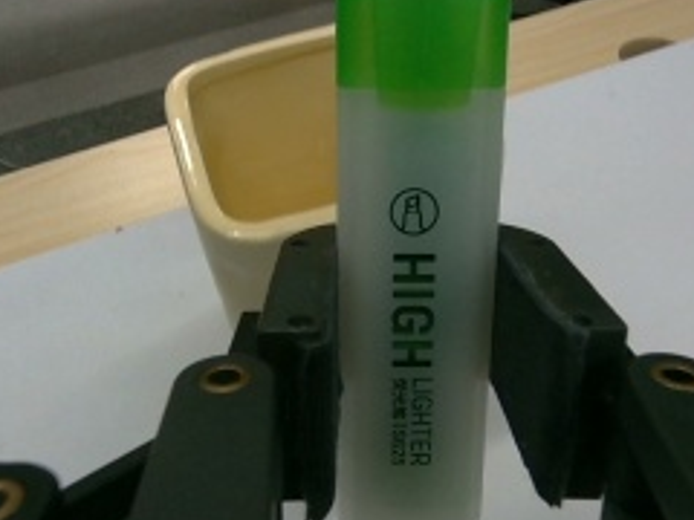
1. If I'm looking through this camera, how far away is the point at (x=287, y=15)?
Approximately 187.7 cm.
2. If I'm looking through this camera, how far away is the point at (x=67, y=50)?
Depth: 181.2 cm.
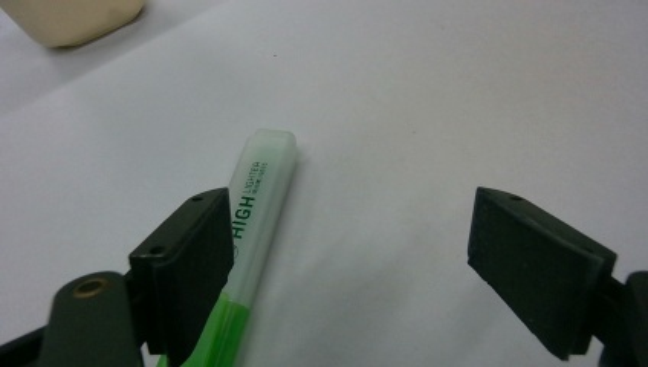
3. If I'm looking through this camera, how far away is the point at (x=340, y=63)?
Approximately 20.6 cm.
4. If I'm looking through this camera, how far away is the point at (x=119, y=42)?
Depth: 23.8 cm.
